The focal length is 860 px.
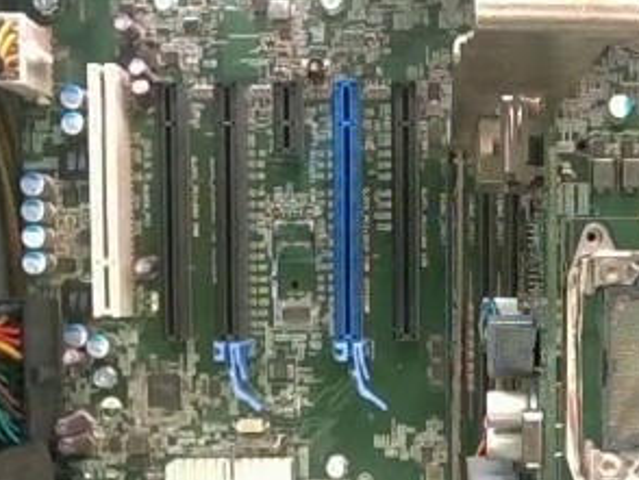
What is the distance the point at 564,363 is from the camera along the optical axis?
11.60 inches

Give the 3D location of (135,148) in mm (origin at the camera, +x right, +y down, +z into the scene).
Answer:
(-63, -31, 320)

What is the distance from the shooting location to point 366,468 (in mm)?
303

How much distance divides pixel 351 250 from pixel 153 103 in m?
0.09

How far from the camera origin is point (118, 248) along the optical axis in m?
0.31

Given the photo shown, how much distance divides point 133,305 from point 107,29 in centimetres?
9.7

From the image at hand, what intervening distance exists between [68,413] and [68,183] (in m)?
0.08

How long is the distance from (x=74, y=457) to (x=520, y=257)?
0.572 feet

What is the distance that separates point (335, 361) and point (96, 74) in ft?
0.41

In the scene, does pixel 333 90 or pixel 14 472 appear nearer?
pixel 14 472

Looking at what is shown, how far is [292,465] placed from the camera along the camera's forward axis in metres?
0.30

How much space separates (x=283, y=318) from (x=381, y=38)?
0.344 ft

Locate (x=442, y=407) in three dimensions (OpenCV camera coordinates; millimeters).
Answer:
(44, 60, 301)

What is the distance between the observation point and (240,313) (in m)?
0.31

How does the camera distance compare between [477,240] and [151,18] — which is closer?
[477,240]

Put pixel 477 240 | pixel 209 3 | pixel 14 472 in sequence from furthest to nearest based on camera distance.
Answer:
pixel 209 3 > pixel 477 240 > pixel 14 472

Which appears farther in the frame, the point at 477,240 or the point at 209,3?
the point at 209,3

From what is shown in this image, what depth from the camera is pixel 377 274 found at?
0.31m

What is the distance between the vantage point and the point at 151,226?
1.041 feet

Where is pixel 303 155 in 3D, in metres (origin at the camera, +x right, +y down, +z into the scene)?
(-0.005, -0.029, 0.312)

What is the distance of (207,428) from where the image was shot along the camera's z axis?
0.31 meters

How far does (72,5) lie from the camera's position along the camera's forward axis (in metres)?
0.33

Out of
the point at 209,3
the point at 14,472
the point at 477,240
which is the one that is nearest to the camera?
the point at 14,472
